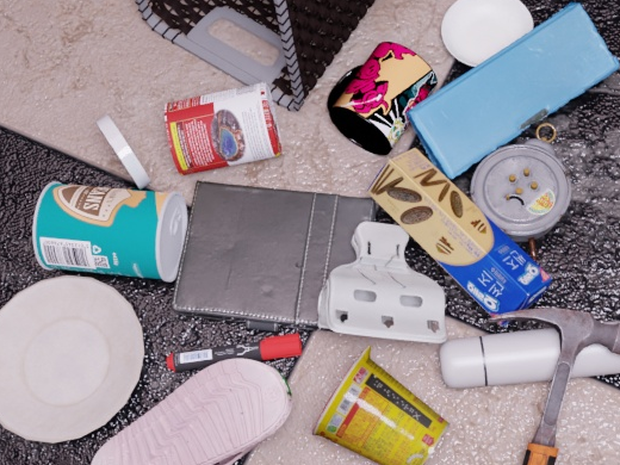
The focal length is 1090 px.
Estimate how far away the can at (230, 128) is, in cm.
124.5
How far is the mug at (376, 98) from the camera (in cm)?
124.1
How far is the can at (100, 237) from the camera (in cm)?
121.3
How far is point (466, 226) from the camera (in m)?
1.116
